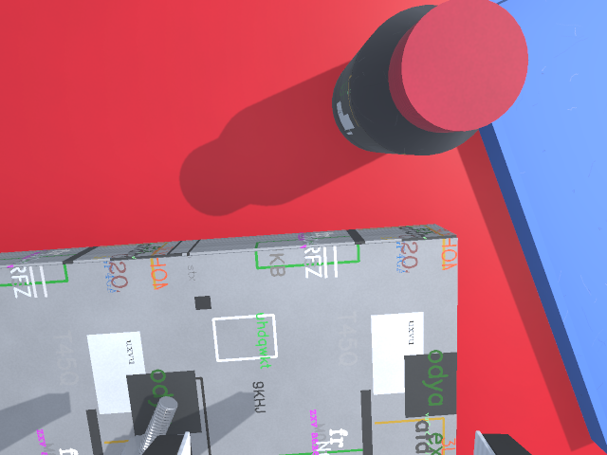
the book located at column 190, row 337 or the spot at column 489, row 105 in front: The spot at column 489, row 105
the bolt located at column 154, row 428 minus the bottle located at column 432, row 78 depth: 6.8 cm
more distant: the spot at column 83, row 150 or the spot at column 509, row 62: The spot at column 83, row 150
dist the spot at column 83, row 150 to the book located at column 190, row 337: 9.4 cm
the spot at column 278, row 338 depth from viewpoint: 18.1 cm
